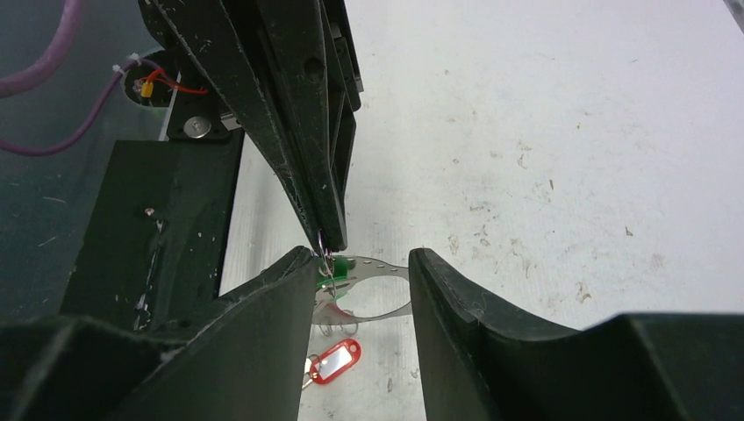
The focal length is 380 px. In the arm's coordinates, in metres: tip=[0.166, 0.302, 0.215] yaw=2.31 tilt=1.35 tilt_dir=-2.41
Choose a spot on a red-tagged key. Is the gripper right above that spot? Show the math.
Red-tagged key: at (336, 361)
Spot straight below the gripper: (353, 341)
Error right in the image ≈ -0.015 m
Error up in the image ≈ -0.016 m
Image right, in the arm's axes = (cos(yaw), sin(yaw)) = (cos(2.31), sin(2.31)) = (-0.674, 0.739)
Image up, in the arm's axes = (-sin(yaw), cos(yaw)) = (-0.739, -0.674)
Move = error right × image right + error up × image up = -0.015 × (-0.674, 0.739) + (-0.016) × (-0.739, -0.674) = (0.022, 0.000) m
New position = tip + move = (0.166, 0.302) + (0.022, 0.000) = (0.188, 0.302) m
Distance to move = √(0.022² + 0.000²) = 0.022 m
Lined up (within 0.02 m)? 0.022 ≥ 0.02, so no
